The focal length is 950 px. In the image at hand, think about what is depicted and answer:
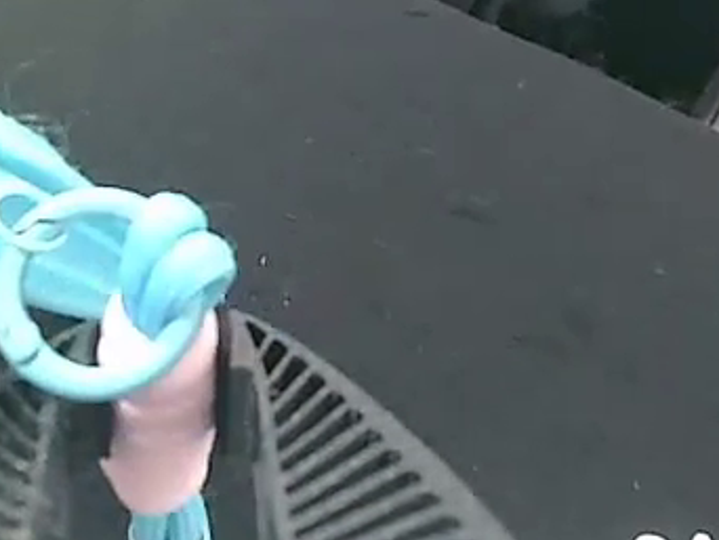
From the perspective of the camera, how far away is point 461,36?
0.395m

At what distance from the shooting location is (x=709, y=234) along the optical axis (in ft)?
1.161

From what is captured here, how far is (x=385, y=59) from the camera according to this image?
0.376m

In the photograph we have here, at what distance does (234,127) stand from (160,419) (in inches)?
8.89

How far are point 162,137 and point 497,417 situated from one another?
0.144m

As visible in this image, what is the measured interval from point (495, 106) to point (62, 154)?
16.6 centimetres

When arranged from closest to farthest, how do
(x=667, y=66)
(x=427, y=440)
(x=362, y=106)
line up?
(x=427, y=440) < (x=362, y=106) < (x=667, y=66)

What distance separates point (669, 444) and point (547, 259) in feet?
0.222

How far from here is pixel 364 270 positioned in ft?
1.019

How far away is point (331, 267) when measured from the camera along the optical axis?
308 millimetres

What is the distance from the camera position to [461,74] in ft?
1.245

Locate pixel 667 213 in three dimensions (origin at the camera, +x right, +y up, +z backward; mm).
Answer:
(108, 21, -356)

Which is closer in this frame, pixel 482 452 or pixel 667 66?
pixel 482 452

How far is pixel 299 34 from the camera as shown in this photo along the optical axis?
0.375 metres

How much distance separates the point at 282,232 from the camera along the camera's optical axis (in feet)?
1.026

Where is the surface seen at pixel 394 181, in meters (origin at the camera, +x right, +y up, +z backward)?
(0.012, 0.031, -0.337)

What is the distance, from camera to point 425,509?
9.4 centimetres

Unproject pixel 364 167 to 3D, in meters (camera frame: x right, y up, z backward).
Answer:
(0.002, 0.036, -0.338)

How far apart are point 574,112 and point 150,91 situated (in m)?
0.164

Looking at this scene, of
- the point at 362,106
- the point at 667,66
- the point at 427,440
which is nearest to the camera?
the point at 427,440

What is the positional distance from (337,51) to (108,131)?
101 mm

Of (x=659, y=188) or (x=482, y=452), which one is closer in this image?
(x=482, y=452)
